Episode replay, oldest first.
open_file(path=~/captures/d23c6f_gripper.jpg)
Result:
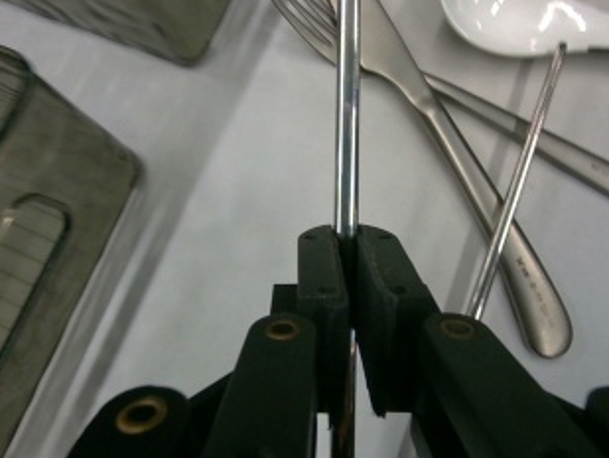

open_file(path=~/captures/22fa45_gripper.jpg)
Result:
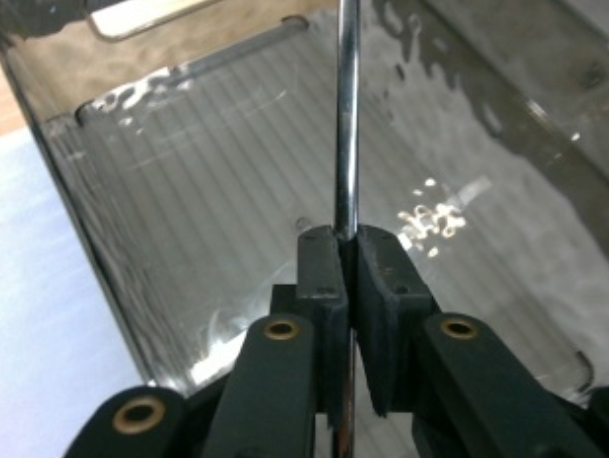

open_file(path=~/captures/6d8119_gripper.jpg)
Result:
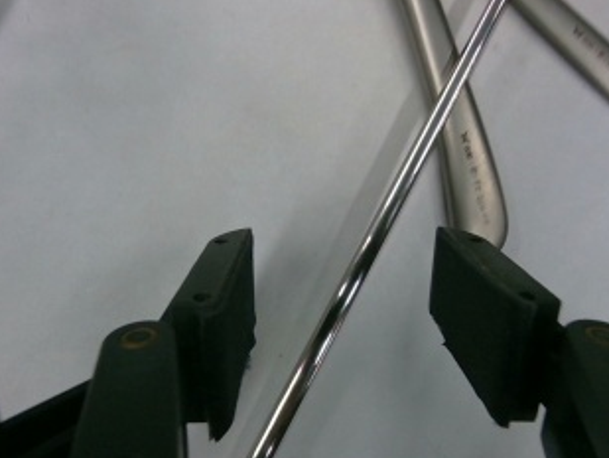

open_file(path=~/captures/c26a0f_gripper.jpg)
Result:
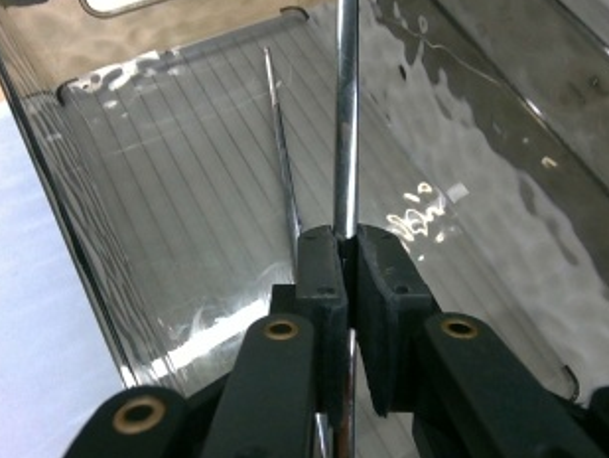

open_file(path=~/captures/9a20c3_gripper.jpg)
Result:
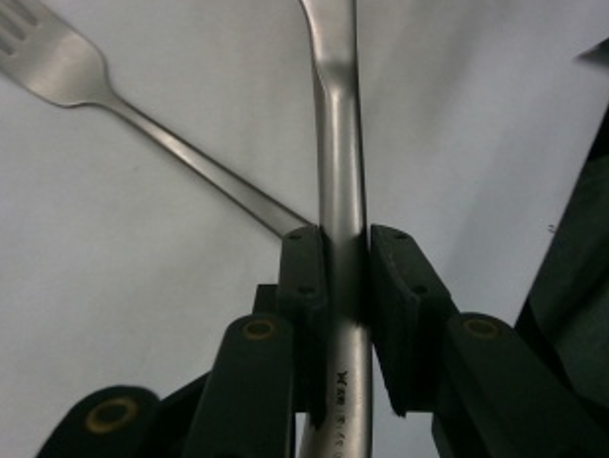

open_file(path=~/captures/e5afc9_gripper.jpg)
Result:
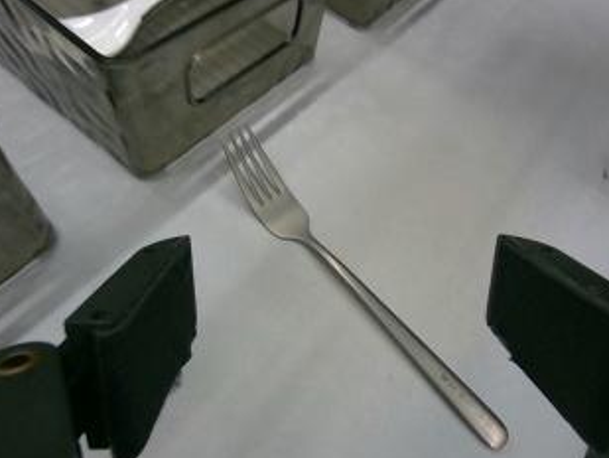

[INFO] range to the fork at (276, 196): 231 mm
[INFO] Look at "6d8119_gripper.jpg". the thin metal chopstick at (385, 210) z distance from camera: 135 mm
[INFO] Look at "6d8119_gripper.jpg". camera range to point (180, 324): 69 mm
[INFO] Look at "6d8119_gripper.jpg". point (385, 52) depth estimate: 134 mm
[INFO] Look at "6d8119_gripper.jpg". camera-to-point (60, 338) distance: 129 mm
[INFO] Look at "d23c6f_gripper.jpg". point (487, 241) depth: 173 mm
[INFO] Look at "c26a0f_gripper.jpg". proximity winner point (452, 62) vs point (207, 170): point (452, 62)
